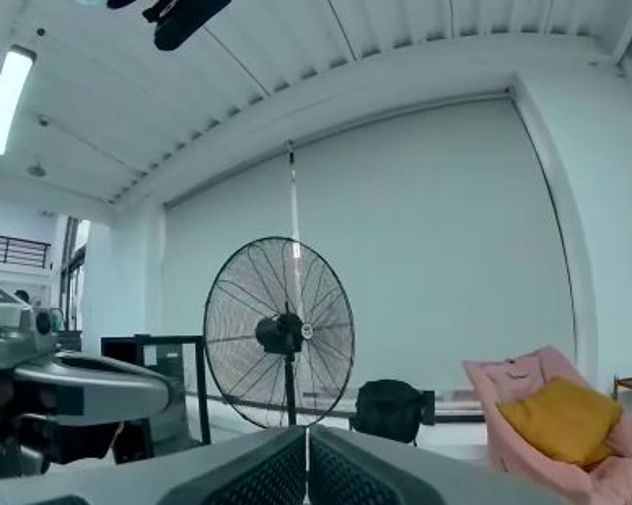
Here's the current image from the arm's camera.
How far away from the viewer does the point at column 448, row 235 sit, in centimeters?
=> 142.0 centimeters
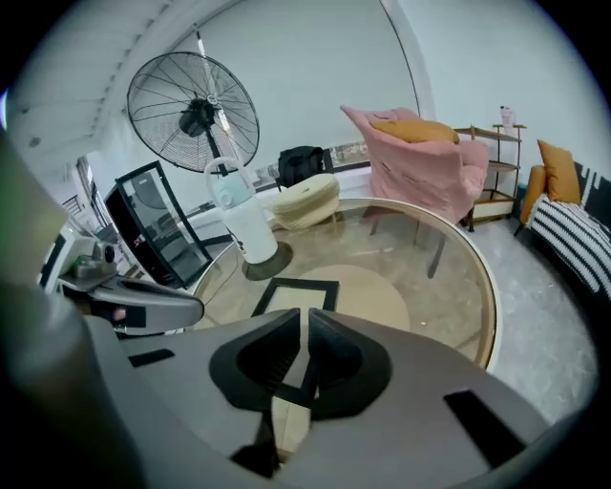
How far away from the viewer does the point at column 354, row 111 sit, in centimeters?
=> 64.0 centimeters
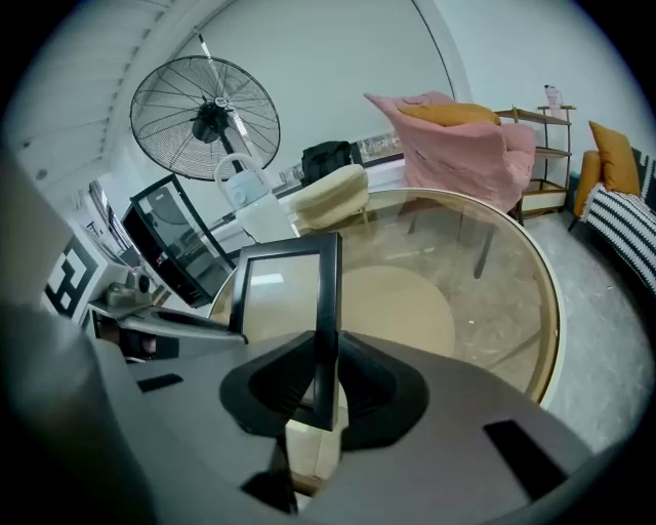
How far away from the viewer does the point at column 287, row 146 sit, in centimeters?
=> 110.0 centimeters
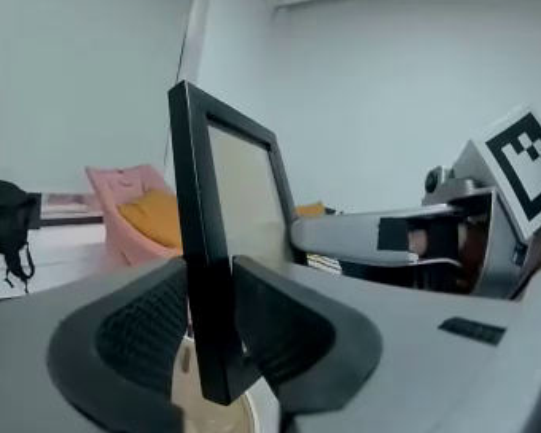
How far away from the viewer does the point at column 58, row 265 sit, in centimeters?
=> 102.1 centimeters
